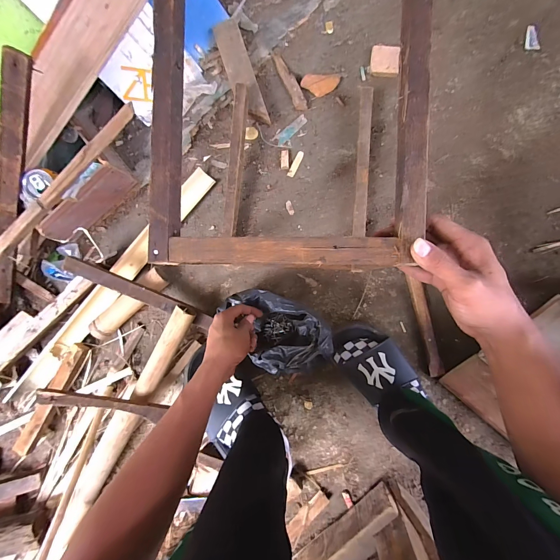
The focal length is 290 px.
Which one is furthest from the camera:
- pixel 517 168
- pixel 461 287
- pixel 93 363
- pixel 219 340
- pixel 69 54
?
pixel 93 363

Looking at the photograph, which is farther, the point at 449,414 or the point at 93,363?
the point at 93,363

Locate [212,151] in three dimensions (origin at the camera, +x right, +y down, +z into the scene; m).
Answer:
(-0.151, -0.287, 0.649)

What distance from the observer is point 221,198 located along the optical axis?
2.106 ft

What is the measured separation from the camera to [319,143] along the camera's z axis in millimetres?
621

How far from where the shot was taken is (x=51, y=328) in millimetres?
641

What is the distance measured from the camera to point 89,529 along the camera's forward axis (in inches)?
10.82

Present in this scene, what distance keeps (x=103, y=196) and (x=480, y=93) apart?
802 millimetres

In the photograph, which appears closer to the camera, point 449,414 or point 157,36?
point 157,36

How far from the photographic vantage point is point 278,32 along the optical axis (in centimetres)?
64.4

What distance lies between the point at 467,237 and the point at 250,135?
51.0cm

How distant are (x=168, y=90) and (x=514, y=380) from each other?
0.464m

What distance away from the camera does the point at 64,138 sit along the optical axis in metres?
0.568

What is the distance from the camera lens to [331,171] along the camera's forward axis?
2.021 feet

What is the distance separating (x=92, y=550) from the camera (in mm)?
267

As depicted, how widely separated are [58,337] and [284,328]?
497 mm

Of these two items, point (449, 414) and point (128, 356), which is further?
point (128, 356)

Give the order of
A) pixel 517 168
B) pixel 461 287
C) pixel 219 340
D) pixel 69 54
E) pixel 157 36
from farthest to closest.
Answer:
pixel 517 168, pixel 69 54, pixel 219 340, pixel 157 36, pixel 461 287

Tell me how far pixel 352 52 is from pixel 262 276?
0.521 meters

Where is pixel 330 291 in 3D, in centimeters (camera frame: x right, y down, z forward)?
(10.3, 2.3, 59.5)

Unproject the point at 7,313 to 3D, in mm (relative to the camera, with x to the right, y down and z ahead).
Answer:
(-629, 77, 671)

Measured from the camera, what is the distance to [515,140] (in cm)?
56.7

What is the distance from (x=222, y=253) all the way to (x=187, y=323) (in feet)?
0.918
